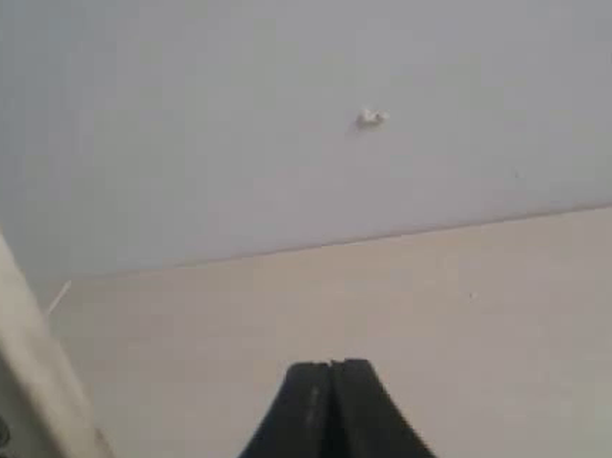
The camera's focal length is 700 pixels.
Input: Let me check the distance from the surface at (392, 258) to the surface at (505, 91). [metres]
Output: about 0.186 metres
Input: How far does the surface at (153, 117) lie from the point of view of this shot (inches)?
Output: about 24.7 inches
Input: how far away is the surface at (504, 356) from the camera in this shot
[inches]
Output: about 18.8 inches
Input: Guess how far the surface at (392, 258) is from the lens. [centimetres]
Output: about 61.1 centimetres
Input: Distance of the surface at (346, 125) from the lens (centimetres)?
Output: about 55.8 centimetres
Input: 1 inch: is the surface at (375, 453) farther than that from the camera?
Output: yes
